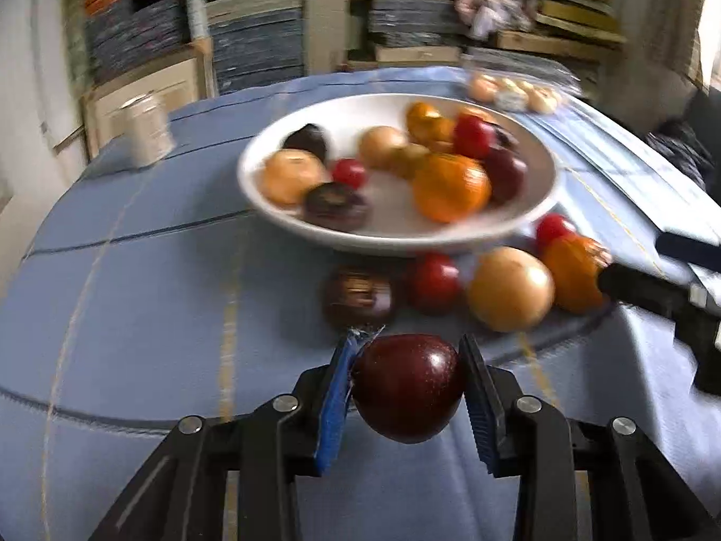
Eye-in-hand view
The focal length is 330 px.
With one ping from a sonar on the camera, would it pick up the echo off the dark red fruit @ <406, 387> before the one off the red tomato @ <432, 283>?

yes

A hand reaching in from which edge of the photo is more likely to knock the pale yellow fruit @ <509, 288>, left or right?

right

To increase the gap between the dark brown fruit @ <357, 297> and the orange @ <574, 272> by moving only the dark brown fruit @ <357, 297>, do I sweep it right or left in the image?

left

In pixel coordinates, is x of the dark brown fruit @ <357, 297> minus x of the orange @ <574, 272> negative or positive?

negative

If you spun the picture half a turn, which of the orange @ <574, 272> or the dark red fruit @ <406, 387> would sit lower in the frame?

the orange

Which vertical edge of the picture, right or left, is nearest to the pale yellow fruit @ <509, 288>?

right

